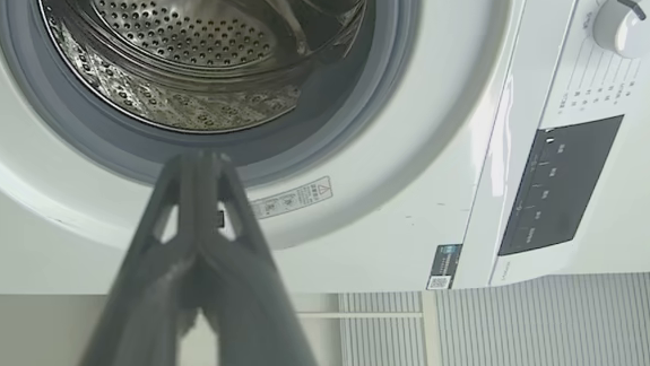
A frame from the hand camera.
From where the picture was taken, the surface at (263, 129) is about 22.0 inches away.
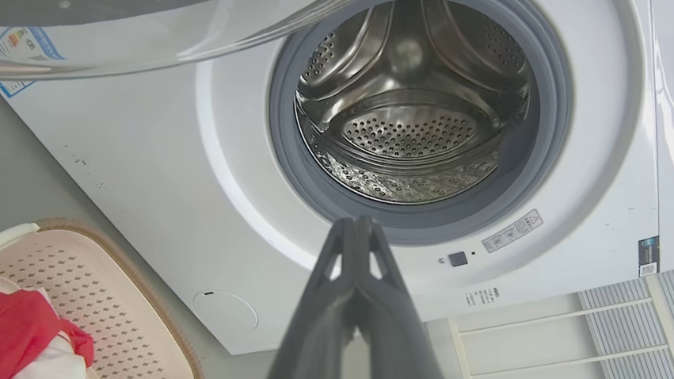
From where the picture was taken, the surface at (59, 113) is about 20.5 inches away.
